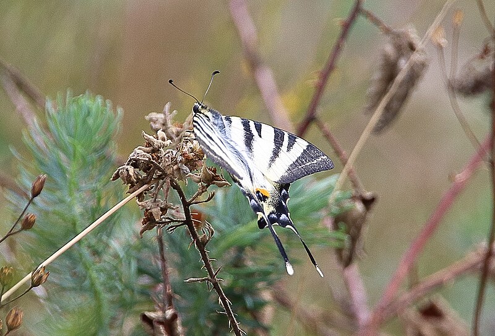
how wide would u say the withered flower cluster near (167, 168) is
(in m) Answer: The true width of the withered flower cluster near (167, 168) is 0.029 meters.
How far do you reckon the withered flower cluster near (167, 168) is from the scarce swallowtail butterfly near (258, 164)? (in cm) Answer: Measured in 3D, the distance from the withered flower cluster near (167, 168) to the scarce swallowtail butterfly near (258, 164) is 4.1 centimeters.
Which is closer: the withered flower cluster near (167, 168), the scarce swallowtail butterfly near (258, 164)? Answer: Of the withered flower cluster near (167, 168) and the scarce swallowtail butterfly near (258, 164), the camera is closer to the withered flower cluster.
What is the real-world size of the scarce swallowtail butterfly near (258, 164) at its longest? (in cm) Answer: The real-world length of the scarce swallowtail butterfly near (258, 164) comes to approximately 6.7 centimeters.
